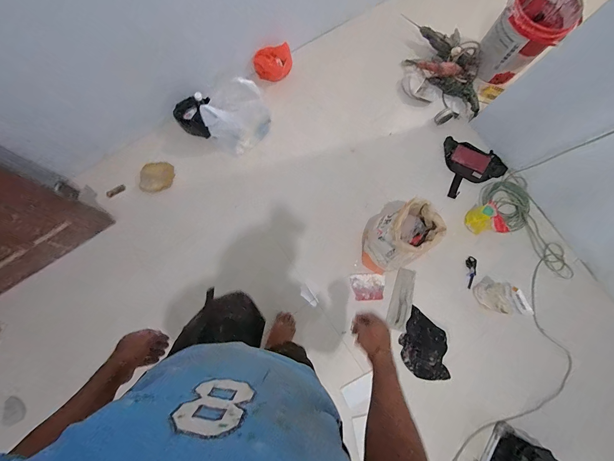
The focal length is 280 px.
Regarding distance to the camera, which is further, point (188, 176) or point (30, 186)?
point (188, 176)

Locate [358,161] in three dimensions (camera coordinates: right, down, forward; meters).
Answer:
(0.283, -0.377, 1.528)

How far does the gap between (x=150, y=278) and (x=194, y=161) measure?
24.99 inches

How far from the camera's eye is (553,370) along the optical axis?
1.22 metres

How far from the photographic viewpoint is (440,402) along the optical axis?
4.630ft

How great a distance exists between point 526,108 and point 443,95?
0.40 meters

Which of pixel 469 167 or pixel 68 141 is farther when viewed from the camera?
pixel 469 167

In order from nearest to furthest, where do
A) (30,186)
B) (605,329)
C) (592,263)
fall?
1. (30,186)
2. (605,329)
3. (592,263)

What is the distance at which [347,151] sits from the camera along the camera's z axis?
1539 millimetres

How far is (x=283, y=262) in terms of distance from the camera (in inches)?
58.70

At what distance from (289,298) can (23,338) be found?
122.7cm

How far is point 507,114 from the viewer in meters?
1.39

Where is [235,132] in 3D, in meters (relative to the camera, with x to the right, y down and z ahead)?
(-0.355, -0.490, 1.397)

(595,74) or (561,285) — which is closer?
(595,74)

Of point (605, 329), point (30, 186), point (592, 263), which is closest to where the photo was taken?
point (30, 186)

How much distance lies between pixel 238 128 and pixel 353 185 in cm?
64.5

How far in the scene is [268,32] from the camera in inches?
56.01

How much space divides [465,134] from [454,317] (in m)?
0.99

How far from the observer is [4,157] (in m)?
0.95

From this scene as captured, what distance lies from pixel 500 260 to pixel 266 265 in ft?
4.15

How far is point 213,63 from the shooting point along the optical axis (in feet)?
4.40

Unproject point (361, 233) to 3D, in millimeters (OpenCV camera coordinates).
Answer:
(277, 16, 1417)

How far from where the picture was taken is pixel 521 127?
4.488 feet
